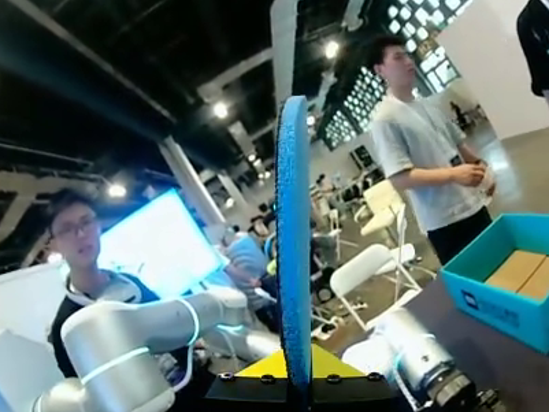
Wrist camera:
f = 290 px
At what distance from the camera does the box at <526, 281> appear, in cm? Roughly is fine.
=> 53 centimetres
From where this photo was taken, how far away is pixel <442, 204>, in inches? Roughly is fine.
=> 45 inches
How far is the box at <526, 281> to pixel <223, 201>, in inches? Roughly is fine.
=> 269 inches
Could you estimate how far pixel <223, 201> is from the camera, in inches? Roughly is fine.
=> 279 inches
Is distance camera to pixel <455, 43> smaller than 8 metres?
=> yes
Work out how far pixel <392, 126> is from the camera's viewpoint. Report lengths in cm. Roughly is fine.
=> 117 centimetres
